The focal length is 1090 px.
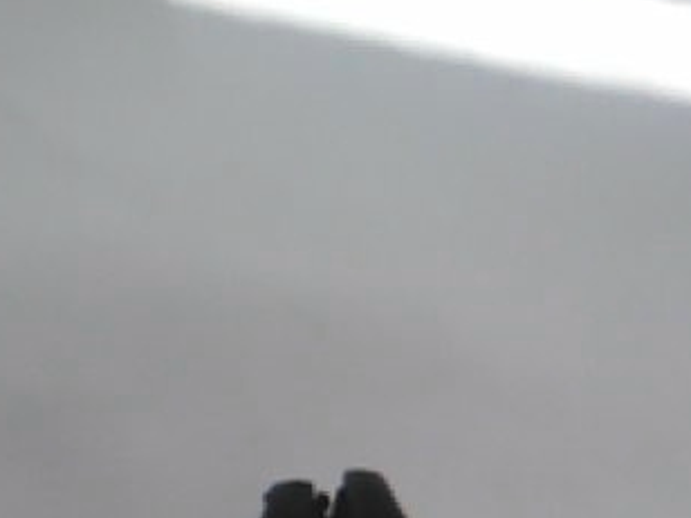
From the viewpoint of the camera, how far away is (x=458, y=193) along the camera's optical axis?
7.71 inches

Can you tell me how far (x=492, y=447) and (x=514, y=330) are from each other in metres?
0.021

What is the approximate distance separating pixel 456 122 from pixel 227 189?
0.043 metres

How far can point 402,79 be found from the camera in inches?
7.82

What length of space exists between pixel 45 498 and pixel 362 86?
0.090 m

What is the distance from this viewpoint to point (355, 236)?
19.3 centimetres

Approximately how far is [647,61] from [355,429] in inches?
3.39

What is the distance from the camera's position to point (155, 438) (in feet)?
0.605

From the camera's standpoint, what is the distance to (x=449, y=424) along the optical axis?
0.189 metres

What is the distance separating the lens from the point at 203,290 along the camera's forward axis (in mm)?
189

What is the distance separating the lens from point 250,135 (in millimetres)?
195

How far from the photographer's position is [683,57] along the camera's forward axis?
0.204 meters

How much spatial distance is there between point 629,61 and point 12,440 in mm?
128

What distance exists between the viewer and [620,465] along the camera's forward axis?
19.0 cm

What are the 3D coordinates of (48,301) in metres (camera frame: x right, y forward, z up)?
(-0.051, 0.187, -0.007)

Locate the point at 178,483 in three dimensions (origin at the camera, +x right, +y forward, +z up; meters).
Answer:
(-0.028, 0.184, -0.038)

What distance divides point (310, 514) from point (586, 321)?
0.101 meters

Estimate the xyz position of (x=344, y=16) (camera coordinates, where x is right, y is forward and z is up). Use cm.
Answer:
(0.0, 20.0, 4.4)
